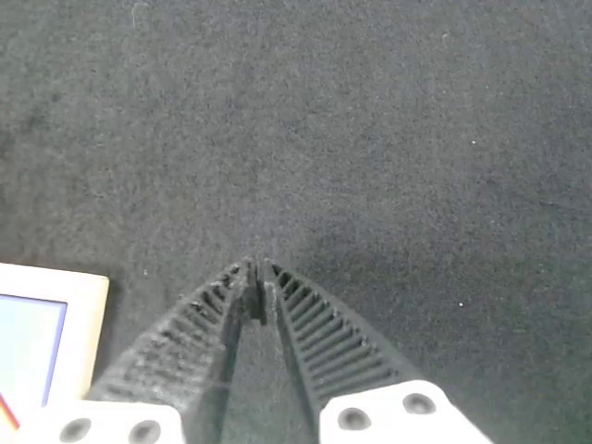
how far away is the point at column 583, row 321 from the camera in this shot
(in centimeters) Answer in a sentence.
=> The depth of the point at column 583, row 321 is 15.5 centimetres.
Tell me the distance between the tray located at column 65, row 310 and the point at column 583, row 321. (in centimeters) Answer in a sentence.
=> The point at column 583, row 321 lies at a distance from the tray located at column 65, row 310 of about 18.9 centimetres.
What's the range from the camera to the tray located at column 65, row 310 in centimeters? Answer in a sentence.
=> From the look of it, the tray located at column 65, row 310 is 15.3 centimetres from the camera.
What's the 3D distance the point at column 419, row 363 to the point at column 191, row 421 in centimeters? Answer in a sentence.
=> A straight line from the point at column 419, row 363 to the point at column 191, row 421 would be 10.2 centimetres long.
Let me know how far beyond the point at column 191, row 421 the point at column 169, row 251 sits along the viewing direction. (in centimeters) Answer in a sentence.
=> Taking the point at column 191, row 421 as the reference, the point at column 169, row 251 is farther away by 8.6 centimetres.
